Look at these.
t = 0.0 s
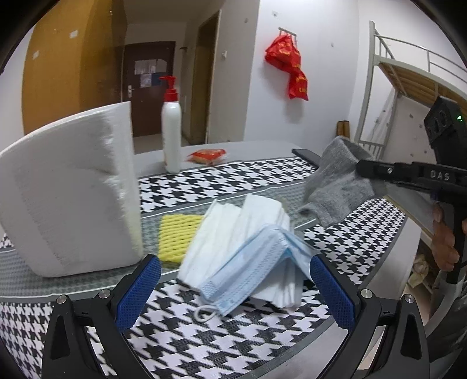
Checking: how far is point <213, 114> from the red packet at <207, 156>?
170.7 cm
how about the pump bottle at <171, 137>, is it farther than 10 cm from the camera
yes
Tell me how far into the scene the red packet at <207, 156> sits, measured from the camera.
39.4 cm or so.
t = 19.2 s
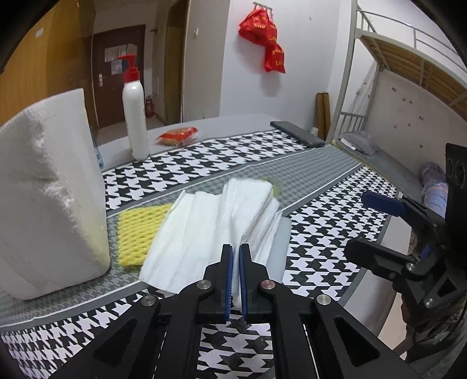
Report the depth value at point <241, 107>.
That's 135.4 cm.
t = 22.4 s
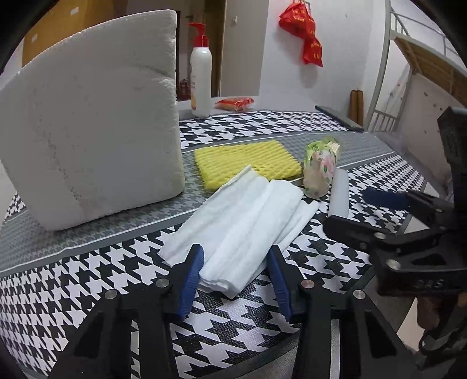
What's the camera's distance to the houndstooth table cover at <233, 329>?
The houndstooth table cover at <233, 329> sits about 9.2 cm away.
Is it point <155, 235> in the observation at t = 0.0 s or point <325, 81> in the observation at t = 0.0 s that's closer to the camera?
Closer: point <155, 235> in the observation at t = 0.0 s
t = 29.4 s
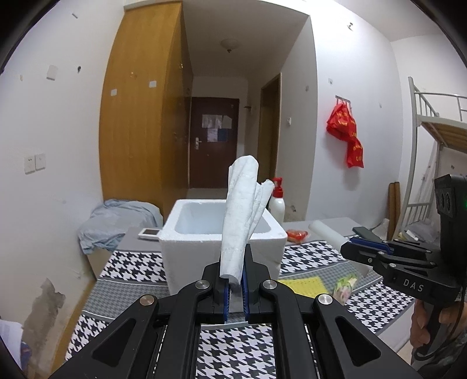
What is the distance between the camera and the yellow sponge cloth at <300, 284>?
Estimated at 33.7 cm.
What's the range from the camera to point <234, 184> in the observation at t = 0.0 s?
I'd estimate 34.2 cm.
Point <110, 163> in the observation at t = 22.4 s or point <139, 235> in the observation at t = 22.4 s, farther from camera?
My answer is point <139, 235> in the observation at t = 22.4 s.
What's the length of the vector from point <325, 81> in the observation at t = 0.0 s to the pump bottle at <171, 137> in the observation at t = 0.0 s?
Approximately 191.6 cm.
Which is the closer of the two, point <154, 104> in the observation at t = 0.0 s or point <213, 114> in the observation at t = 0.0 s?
The closer one is point <213, 114> in the observation at t = 0.0 s.
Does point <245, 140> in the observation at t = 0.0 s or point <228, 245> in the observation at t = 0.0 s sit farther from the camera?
Point <245, 140> in the observation at t = 0.0 s is further.
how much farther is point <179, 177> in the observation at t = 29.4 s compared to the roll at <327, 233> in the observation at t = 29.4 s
I'd say 221.8 cm.
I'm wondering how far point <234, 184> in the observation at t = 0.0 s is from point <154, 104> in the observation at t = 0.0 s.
364.8 cm
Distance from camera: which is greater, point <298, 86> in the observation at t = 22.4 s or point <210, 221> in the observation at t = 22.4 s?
My answer is point <298, 86> in the observation at t = 22.4 s.
